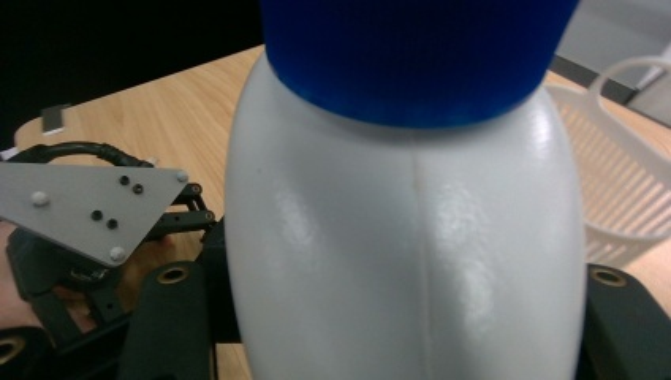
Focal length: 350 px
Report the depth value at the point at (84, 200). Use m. 0.150 meters.
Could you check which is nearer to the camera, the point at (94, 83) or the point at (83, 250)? The point at (83, 250).
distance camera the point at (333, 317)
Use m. 0.054 meters.
